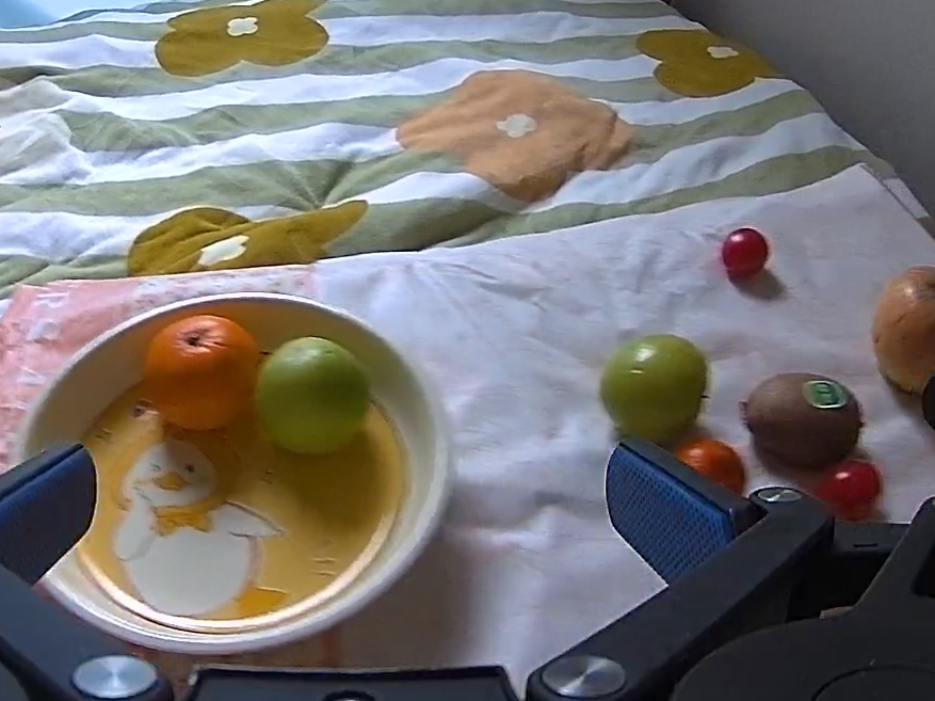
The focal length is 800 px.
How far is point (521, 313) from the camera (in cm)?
44.1
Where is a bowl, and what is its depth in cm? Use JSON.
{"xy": [196, 515], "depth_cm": 34.2}
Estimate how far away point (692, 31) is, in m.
1.181
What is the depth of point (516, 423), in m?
0.381
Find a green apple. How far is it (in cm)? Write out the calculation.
Location: (315, 391)
Opposite edges: (312, 337), (312, 453)
Span in the image = 453 - 337 = 116 px
Real span ~ 5.3 cm
Depth = focal length * real span / span in the image = 800 * 5.3 / 116 = 36.6 cm
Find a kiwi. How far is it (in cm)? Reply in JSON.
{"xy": [806, 419], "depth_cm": 33.3}
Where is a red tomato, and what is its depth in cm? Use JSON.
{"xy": [741, 251], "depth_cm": 45.3}
